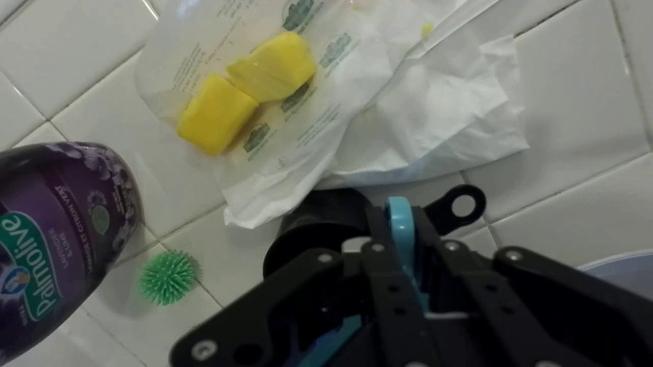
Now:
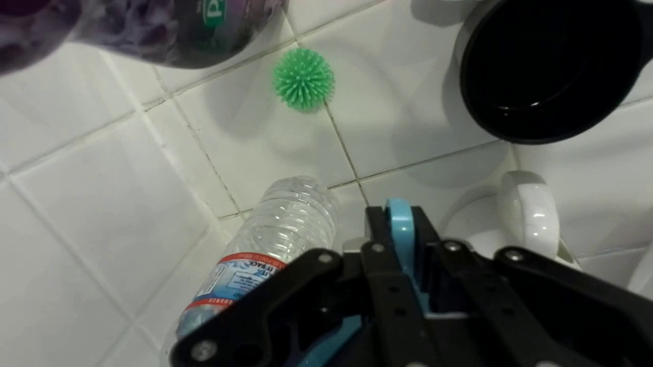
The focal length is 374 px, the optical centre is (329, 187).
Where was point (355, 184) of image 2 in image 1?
hidden
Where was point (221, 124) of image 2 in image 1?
[115, 308]
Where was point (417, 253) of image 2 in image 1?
on the gripper
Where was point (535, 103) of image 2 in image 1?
hidden
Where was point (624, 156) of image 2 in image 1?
hidden
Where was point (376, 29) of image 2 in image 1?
[221, 227]
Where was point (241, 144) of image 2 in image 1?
[137, 321]
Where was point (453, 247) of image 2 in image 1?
on the gripper
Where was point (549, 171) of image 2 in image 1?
hidden
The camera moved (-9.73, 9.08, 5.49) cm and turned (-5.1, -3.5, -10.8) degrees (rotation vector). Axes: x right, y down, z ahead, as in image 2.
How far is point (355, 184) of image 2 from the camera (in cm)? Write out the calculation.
Match in image 1: hidden, so can't triangulate
Depth by eye ≈ 29.5 cm
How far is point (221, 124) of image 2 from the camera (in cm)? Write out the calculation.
Match in image 1: (115, 308)
Lens distortion: small
With the camera's turn undone = (115, 308) rotated by (5.1, 3.5, 10.8) degrees = (133, 231)
Parallax in y = 231 − 124 = 107 px
Pixels from centre = 231 − 187 = 44 px
Depth = (focal length × move down − pixels from centre × move ahead) / parallax = (374 × 9.08 − 44 × 5.49) / 107 = (3395.92 − 241.56) / 107 = 3154.36 / 107 = 29.5 cm
